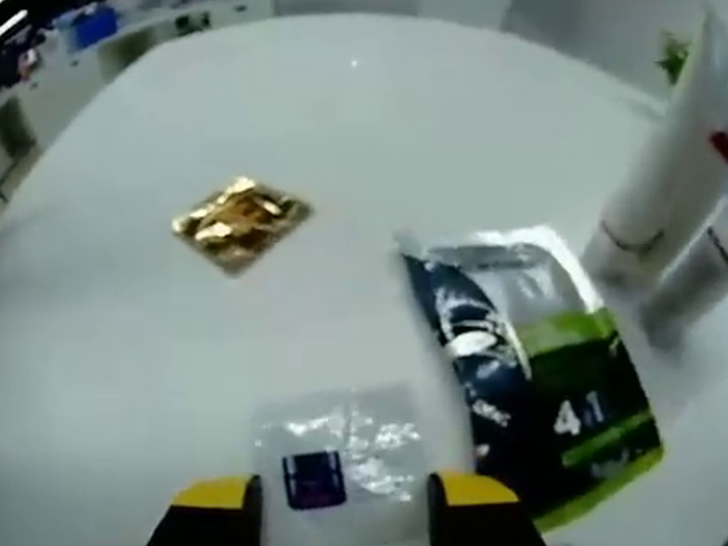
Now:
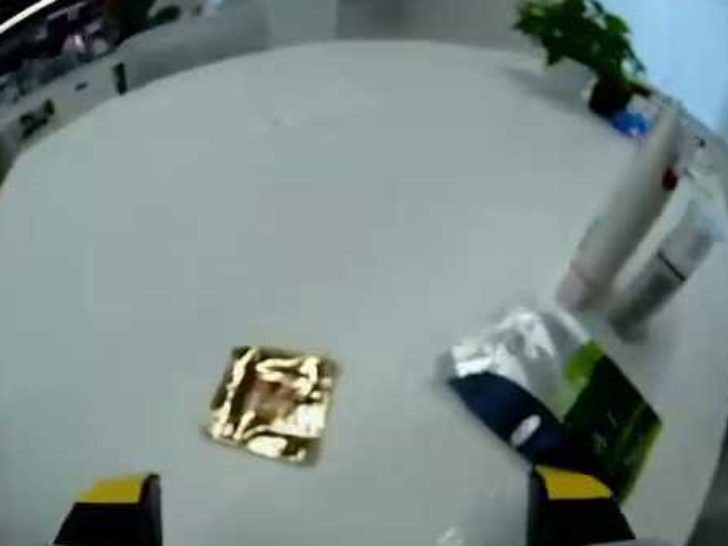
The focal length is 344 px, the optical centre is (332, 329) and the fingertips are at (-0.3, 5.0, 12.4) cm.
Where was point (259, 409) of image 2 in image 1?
[220, 214]
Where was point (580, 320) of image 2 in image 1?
[598, 286]
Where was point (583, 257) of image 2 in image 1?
[611, 207]
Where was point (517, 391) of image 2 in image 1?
[481, 301]
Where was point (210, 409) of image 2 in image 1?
[187, 209]
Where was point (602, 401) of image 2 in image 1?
[591, 372]
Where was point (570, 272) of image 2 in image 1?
[598, 229]
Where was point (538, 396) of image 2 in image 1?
[506, 320]
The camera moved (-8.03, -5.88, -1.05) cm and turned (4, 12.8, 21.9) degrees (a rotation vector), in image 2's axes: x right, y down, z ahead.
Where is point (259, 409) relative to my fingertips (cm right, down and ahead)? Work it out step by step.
Same point in image 1: (220, 214)
Lens distortion: small
With the camera's turn undone = (220, 214) rotated by (-4, -12.8, -21.9) degrees = (96, 298)
Disparity in x = 96 - 259 = -163 px
Pixels from centre = 96 - 332 = -236 px
Depth = (focal length * move right - pixels from centre * move ahead) / disparity = (344 * (-8.03) - (-236) * (-1.05)) / (-163) = (-2762.32 - 247.8) / (-163) = -3010.12 / (-163) = 18.5 cm
Right of the camera ~ -4.1 cm
Down from the camera ~ 4.4 cm
From the fingertips = (right, down, depth) - fingertips = (-4.1, 4.4, 18.5) - (-0.3, 5.0, 12.4) = (-3.8, -0.6, 6.1) cm
If I closed now, would that point be between the fingertips? no
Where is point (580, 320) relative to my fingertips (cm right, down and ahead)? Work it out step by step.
Same point in image 1: (598, 286)
Lens distortion: too large to triangulate
Estimated depth ~ 21.3 cm
Right of the camera ~ 18.9 cm
Down from the camera ~ -0.7 cm
From the fingertips = (right, down, depth) - fingertips = (18.9, -0.7, 21.3) - (-0.3, 5.0, 12.4) = (19.2, -5.7, 8.9) cm
If I closed now, would that point be between the fingertips? no
